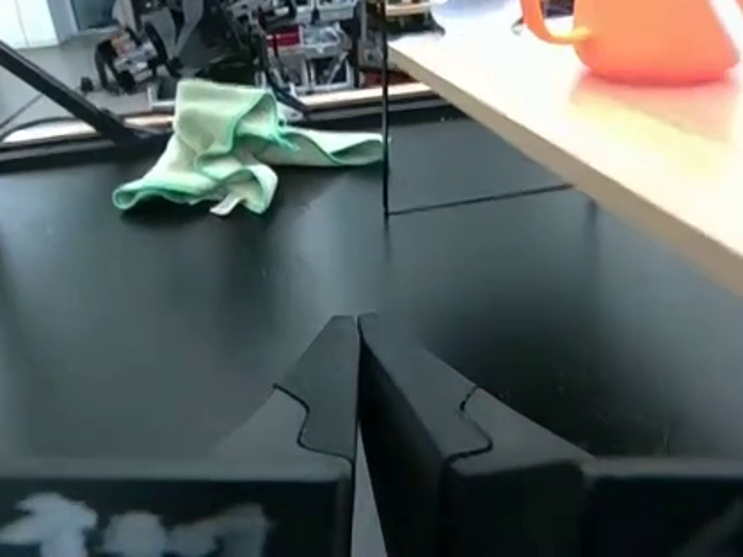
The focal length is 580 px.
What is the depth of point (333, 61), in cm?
232.0
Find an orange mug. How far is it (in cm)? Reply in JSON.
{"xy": [647, 40], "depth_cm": 26.5}
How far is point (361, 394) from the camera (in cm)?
8.6
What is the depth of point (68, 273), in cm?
46.9
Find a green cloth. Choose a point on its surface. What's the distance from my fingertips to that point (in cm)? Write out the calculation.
Where the fingertips would meet: pixel (352, 337), depth: about 10.9 cm
Green cloth: pixel (233, 137), depth: about 57.5 cm
Forward = object depth - fingertip depth = 57.5 - 10.9 = 46.6 cm
Right of the fingertips: about -7.4 cm
Down from the fingertips: about -12.0 cm
Straight-line distance = sqrt(forward^2 + right^2 + down^2) = sqrt(46.6^2 + (-7.4)^2 + (-12.0)^2) = 48.7 cm
